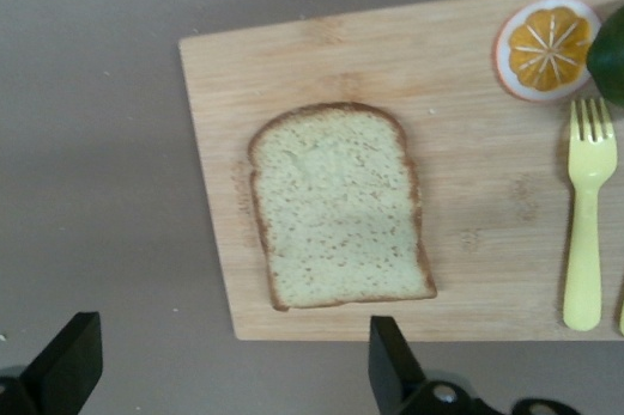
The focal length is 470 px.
**Question:** Hooking the avocado and towing it leftward across the picture would take it which way, toward the centre or away from the centre?
[a] away from the centre [b] toward the centre
**Answer:** [b]

**Question:** With the gripper at the image centre, which of its sides is less likely to bump the avocado, right or left?
[a] right [b] left
**Answer:** [b]

